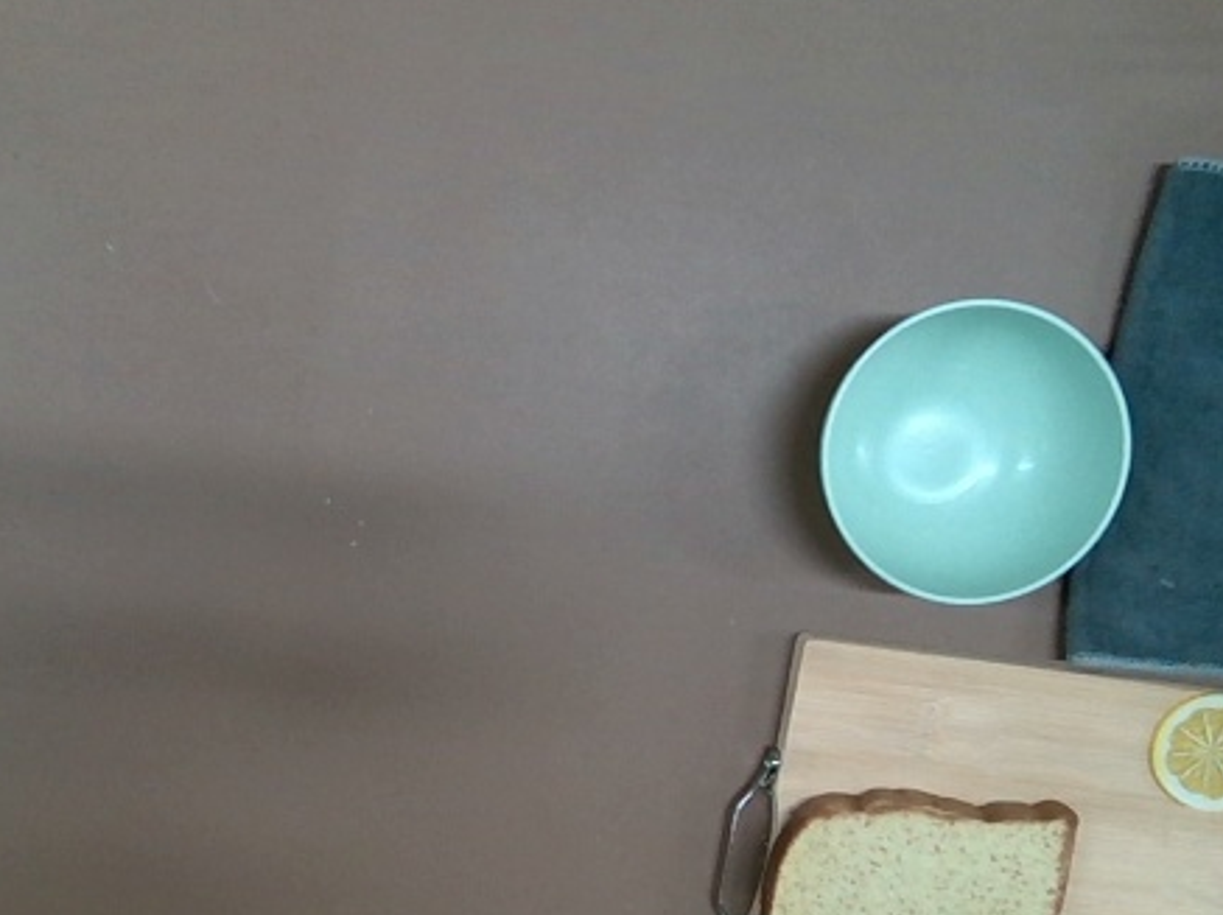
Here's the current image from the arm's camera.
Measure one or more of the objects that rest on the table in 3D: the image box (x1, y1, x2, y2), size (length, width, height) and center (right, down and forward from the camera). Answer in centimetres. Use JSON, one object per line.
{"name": "mint green bowl", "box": [820, 299, 1131, 604], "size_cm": [13.3, 12.6, 4.5], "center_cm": [16.0, -0.1, 52.7]}

